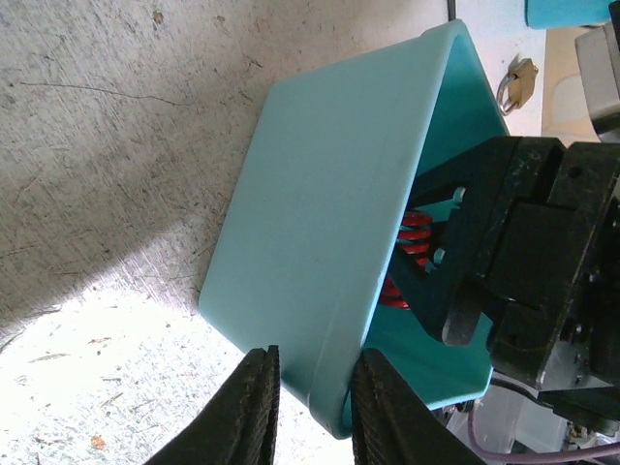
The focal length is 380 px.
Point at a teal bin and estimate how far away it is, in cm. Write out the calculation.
Position in the image: (347, 130)
Edge pixels: (338, 437), (363, 54)
Size in pixels = √((363 − 338)² + (437 − 54)²) = 384 px
True size ≈ 10.2 cm
Distance from the camera = focal length × true size / size in pixels = 380 × 10.2 / 384 = 10.1 cm
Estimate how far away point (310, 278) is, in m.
0.101
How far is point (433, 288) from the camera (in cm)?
13.0
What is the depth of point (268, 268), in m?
0.113
